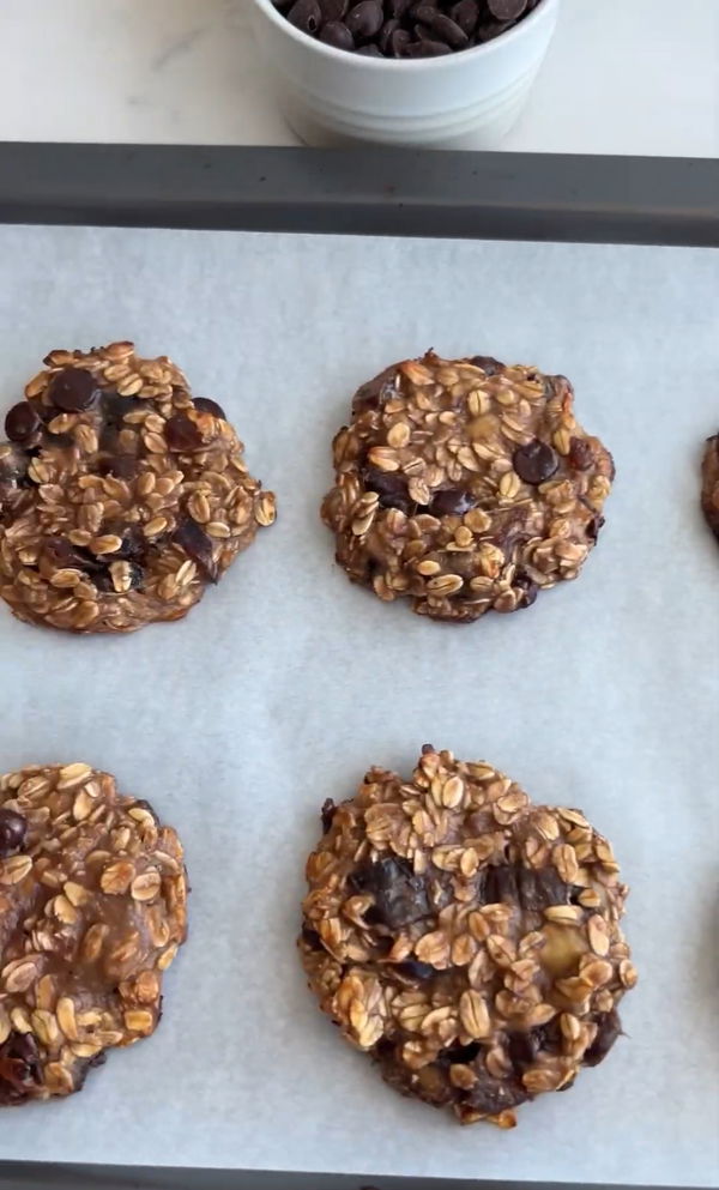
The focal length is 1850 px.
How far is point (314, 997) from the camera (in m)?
0.414
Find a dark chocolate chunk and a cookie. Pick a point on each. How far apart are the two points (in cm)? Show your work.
Dark chocolate chunk: pixel (523, 887), depth ≈ 40.7 cm
Cookie: pixel (465, 937), depth ≈ 40.1 cm
Gap in the image plane ≈ 1.6 cm
Depth gap = 40.7 - 40.1 = 0.6 cm
Straight-line distance = sqrt(gap in the image plane^2 + depth gap^2) = sqrt(1.6^2 + 0.6^2) = 1.7 cm
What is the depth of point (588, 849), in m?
0.414
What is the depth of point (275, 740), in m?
0.433
